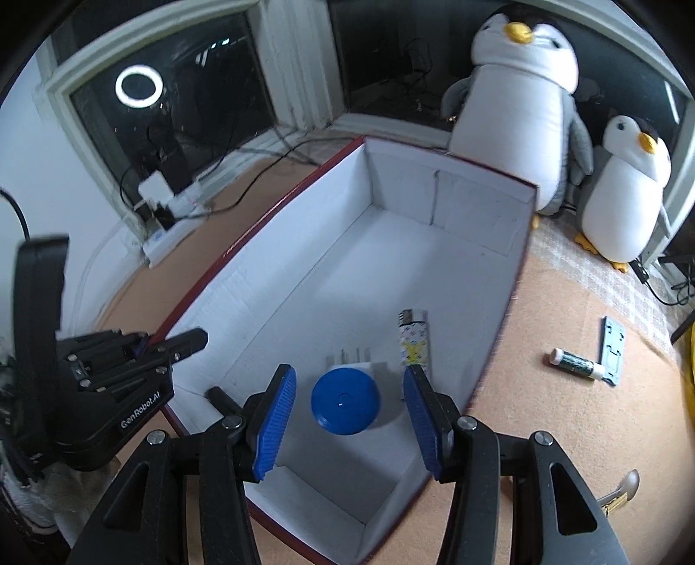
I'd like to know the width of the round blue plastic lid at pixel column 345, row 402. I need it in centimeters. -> 5.0
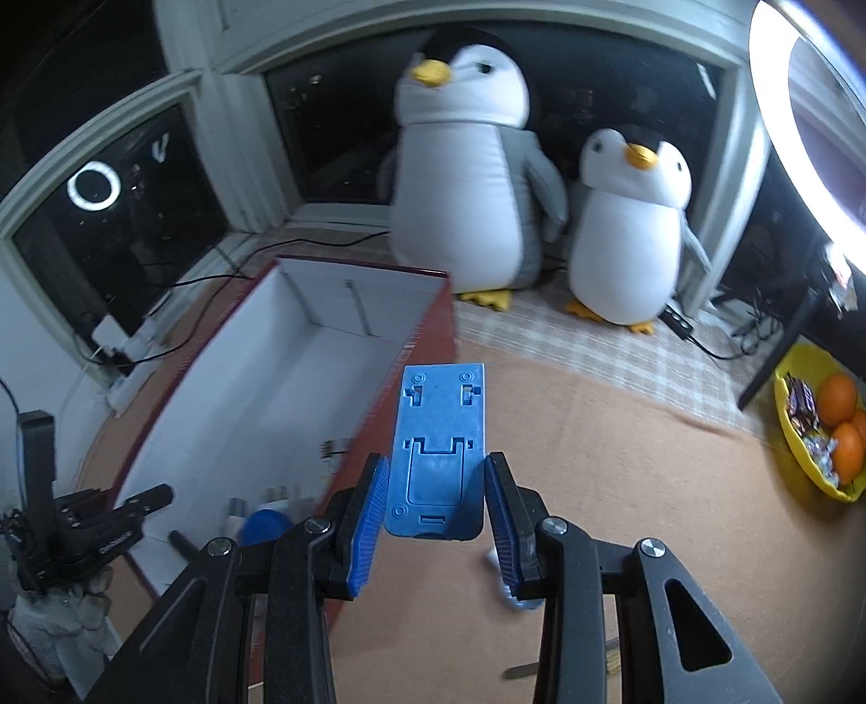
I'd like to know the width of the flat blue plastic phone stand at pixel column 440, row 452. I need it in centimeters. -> 3.5
